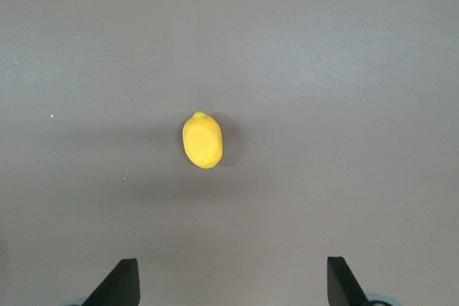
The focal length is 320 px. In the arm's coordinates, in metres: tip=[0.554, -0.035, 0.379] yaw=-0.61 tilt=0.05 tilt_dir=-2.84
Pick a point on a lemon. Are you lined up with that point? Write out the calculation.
Lemon: at (201, 131)
Going straight down, the gripper lands at: (252, 146)
Error right in the image ≈ -0.076 m
Error up in the image ≈ 0.034 m
Image right, in the arm's axes = (cos(yaw), sin(yaw)) = (cos(-0.61), sin(-0.61)) = (0.820, -0.573)
Image up, in the arm's axes = (-sin(yaw), cos(yaw)) = (0.573, 0.820)
Move = error right · image right + error up · image up = -0.076 · (0.820, -0.573) + 0.034 · (0.573, 0.820) = (-0.043, 0.071) m
New position = tip + move = (0.554, -0.035) + (-0.043, 0.071) = (0.511, 0.036) m
Distance to move = √((-0.043)² + 0.071²) = 0.083 m
Lined up (within 0.02 m)? 0.083 ≥ 0.02, so no
